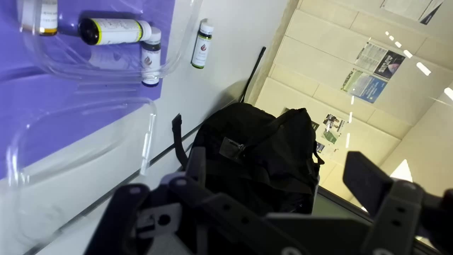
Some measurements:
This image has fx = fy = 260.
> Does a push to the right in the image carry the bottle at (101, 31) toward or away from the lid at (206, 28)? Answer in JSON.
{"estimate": "toward"}
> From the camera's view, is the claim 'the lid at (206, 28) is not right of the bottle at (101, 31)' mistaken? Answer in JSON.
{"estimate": "yes"}
